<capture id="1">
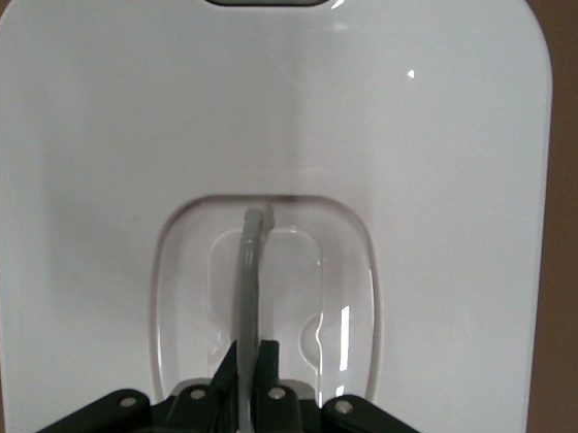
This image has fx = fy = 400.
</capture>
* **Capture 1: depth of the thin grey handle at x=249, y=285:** 150 millimetres
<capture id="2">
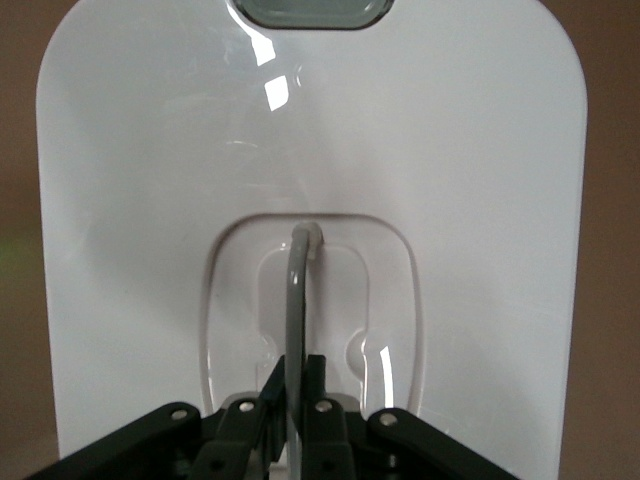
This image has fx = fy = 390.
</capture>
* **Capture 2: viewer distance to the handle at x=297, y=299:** 148 millimetres
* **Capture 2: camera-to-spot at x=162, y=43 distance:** 171 millimetres
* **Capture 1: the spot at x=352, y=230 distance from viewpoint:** 173 millimetres
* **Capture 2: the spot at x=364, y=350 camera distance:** 194 millimetres
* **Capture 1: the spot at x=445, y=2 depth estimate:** 161 millimetres
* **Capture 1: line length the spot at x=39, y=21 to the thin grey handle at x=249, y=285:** 138 millimetres
